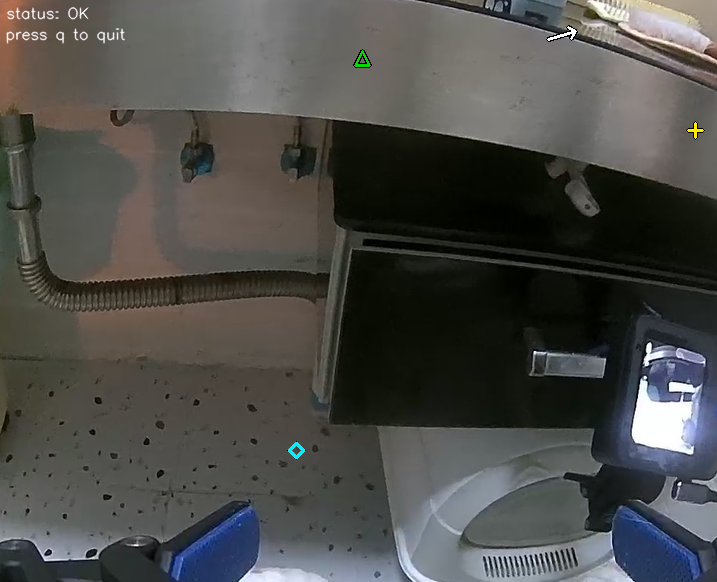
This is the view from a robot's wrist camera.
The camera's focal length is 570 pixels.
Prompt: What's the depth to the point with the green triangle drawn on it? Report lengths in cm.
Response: about 27.8 cm

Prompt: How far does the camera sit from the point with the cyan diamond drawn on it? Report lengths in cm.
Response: about 98.3 cm

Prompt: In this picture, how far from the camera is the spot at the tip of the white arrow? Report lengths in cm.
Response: about 28.2 cm

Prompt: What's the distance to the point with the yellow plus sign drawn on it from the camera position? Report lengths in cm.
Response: about 30.2 cm

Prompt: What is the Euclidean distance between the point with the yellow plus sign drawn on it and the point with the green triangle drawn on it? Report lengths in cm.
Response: about 20.8 cm

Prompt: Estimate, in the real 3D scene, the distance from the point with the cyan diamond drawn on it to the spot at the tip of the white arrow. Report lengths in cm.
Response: about 85.5 cm

